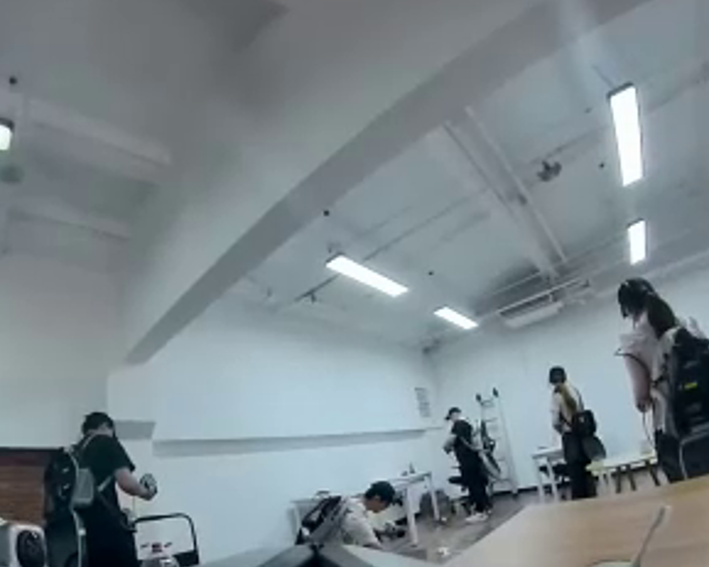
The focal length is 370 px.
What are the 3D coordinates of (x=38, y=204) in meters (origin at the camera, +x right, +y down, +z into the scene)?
(-2.259, -0.689, 2.206)

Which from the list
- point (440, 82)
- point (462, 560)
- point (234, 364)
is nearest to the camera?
point (462, 560)

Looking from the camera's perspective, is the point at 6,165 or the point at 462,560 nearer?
the point at 462,560

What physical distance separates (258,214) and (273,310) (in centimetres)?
260.3

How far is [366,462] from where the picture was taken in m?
3.975

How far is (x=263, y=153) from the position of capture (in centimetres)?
162.1

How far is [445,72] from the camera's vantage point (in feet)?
3.616

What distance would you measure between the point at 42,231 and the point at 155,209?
1.046 metres

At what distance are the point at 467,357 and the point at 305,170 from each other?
15.758 ft

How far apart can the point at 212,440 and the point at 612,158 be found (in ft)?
15.775

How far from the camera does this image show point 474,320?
199.18 inches

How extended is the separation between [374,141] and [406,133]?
0.113 metres

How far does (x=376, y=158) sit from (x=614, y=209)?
4.363 meters

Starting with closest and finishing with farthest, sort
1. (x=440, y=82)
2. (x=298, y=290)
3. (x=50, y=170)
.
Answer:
(x=440, y=82) → (x=50, y=170) → (x=298, y=290)

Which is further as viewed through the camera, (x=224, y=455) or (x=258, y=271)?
(x=258, y=271)

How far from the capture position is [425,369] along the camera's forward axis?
559.3 cm

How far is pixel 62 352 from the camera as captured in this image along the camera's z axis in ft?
7.454

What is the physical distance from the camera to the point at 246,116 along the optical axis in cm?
180.9

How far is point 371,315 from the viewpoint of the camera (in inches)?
195.69

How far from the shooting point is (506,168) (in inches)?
128.34

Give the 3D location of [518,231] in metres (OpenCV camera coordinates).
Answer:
(1.813, -0.611, 4.044)

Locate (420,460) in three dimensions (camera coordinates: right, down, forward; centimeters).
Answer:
(95.1, 238.4, 465.1)

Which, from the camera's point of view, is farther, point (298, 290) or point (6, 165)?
point (298, 290)
